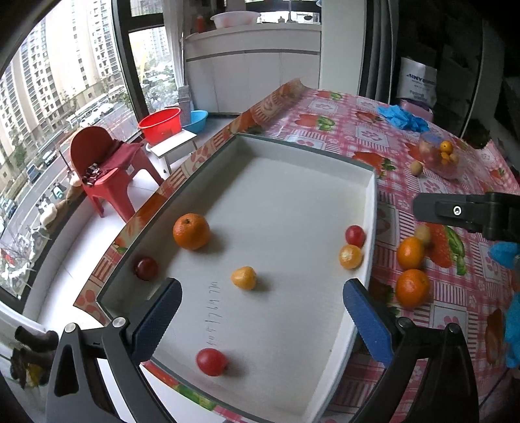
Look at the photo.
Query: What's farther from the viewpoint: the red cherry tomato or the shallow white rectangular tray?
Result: shallow white rectangular tray
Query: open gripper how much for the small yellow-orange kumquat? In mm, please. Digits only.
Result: 21
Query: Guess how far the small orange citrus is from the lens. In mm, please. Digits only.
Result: 173
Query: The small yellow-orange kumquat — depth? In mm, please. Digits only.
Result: 164
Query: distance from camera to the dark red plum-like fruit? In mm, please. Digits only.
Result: 172
